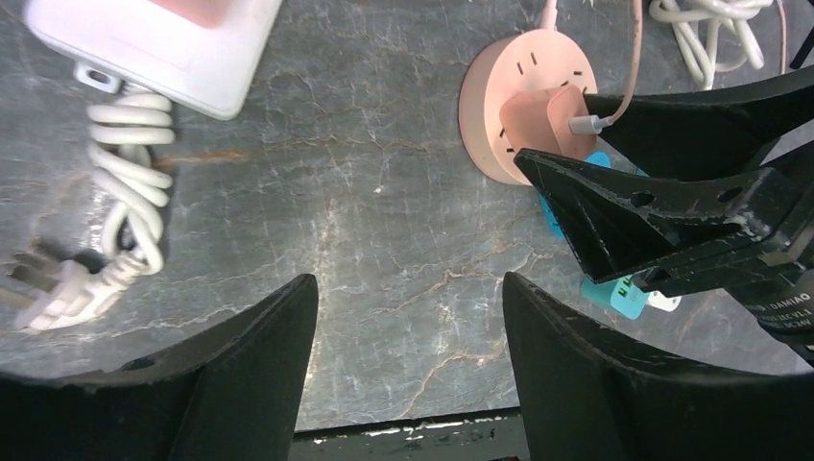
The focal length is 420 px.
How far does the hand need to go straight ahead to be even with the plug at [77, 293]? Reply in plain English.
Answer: The approach-axis offset between the TCP and the plug at [77, 293] is 1.3 cm.
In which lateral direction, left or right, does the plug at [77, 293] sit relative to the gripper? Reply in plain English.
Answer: To grasp the plug at [77, 293], the jaws have to slide left.
